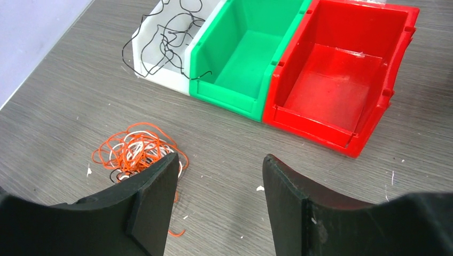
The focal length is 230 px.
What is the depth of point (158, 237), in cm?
10.6
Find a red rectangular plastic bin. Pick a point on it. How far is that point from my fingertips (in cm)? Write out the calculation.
Where the fingertips would meet: pixel (219, 158), depth ≈ 14.9 cm
Red rectangular plastic bin: pixel (330, 93), depth ≈ 32.6 cm
Ahead = object depth - fingertip depth = 32.6 - 14.9 = 17.7 cm
Right of the fingertips ≈ 15.5 cm
Down from the fingertips ≈ -7.2 cm
Distance = √(ahead² + right² + down²) = √(17.7² + 15.5² + (-7.2)²) = 24.6 cm
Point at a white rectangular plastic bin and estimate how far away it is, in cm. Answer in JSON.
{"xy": [167, 77], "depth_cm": 36.6}
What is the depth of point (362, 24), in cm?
30.0
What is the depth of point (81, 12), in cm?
59.4
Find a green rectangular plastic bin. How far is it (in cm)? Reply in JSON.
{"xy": [238, 50], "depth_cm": 40.0}
